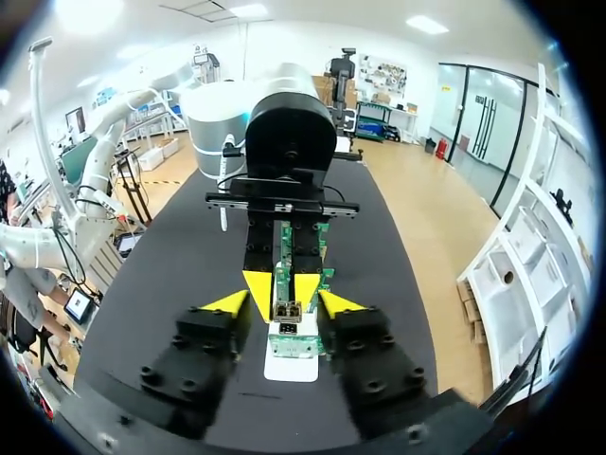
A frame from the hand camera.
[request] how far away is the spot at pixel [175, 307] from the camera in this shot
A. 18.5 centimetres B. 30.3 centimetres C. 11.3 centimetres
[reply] B.
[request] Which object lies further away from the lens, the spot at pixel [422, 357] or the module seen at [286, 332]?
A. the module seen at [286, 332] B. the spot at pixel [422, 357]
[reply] B.
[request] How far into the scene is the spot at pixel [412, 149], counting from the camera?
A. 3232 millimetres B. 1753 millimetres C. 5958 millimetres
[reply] A.
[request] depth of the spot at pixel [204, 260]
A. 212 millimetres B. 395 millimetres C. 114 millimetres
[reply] B.
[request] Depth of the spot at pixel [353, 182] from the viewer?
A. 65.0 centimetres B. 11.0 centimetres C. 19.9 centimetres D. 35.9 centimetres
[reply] A.
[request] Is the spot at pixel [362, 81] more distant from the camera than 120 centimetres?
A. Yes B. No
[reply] A.
